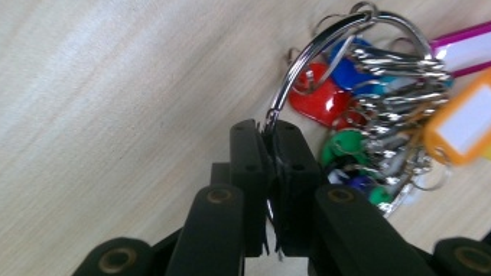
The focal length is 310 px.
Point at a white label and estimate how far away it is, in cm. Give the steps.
Location: (467, 126)
Opposite edges: (460, 106), (486, 132)
Size in pixels = √((486 − 460)² + (132 − 106)²) = 37 px
True size ≈ 1.5 cm
Depth = focal length × true size ÷ size in pixels = 310 × 1.5 ÷ 37 = 12.6 cm
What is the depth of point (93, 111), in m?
0.12
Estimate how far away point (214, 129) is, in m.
0.13
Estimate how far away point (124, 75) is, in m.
0.12
